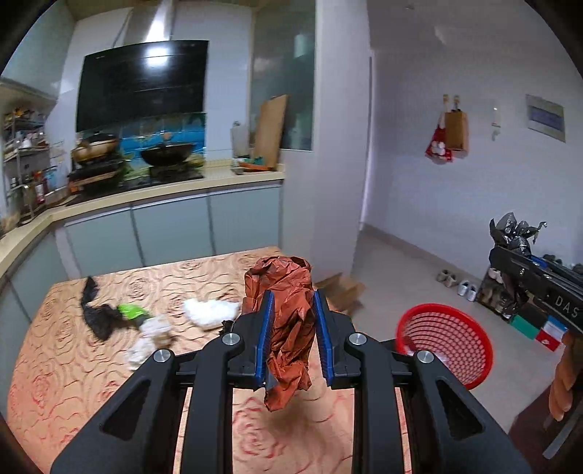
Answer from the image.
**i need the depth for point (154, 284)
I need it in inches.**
15.7 in

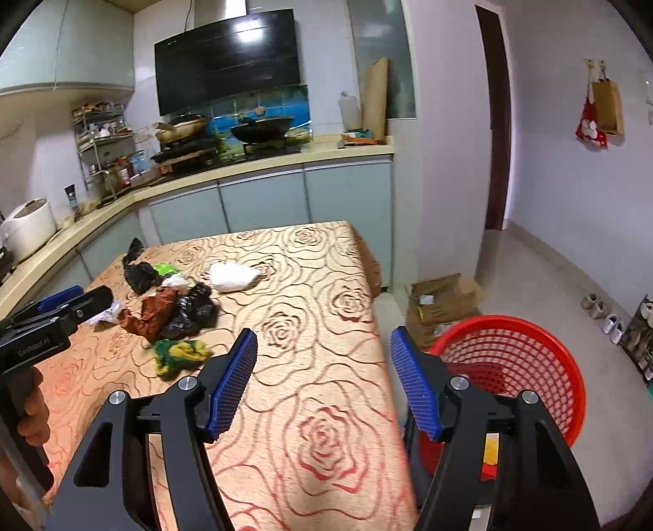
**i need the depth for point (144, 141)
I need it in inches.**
47.7 in

